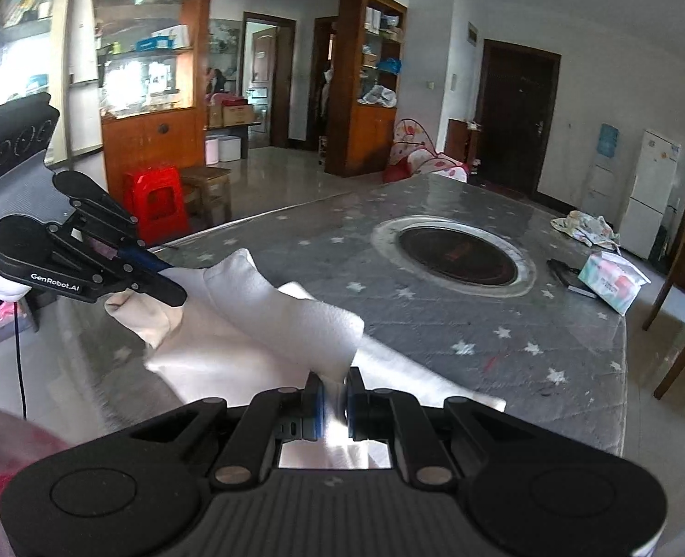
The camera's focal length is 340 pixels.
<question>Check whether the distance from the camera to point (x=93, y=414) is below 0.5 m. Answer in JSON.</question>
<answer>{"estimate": true}</answer>
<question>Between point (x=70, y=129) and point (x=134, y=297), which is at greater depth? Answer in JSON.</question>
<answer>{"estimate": "point (x=70, y=129)"}</answer>
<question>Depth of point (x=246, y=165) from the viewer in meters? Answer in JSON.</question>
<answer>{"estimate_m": 3.9}</answer>
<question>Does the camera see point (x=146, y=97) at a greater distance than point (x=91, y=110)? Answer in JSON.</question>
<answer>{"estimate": true}</answer>
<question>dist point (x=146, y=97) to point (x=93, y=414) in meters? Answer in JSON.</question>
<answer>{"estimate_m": 2.3}</answer>
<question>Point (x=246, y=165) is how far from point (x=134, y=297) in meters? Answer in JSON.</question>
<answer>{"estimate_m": 4.0}</answer>
